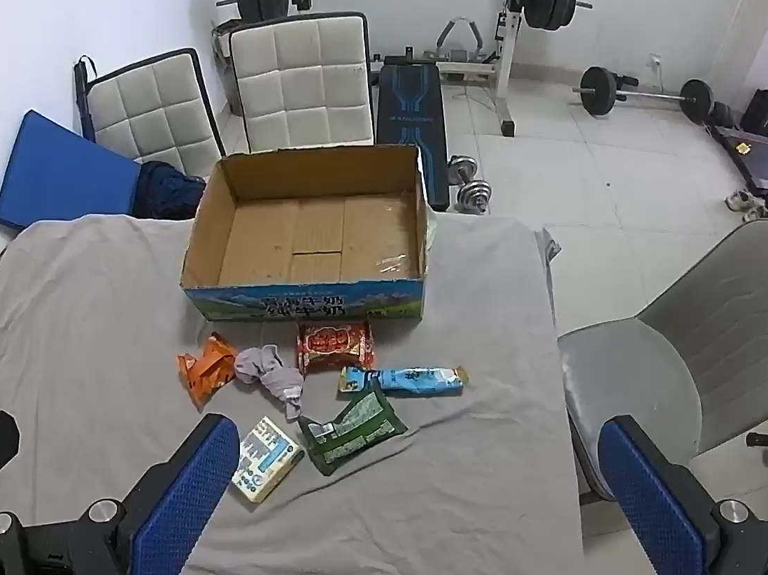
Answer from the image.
Which half of the photo should I crop off to keep the part of the blue cushion near (105, 177), right or left?
right
Which way should the camera turn, left or right, for the lilac fleece cloth near (260, 363) to leave the frame before whatever is at the centre of the current view does?
right
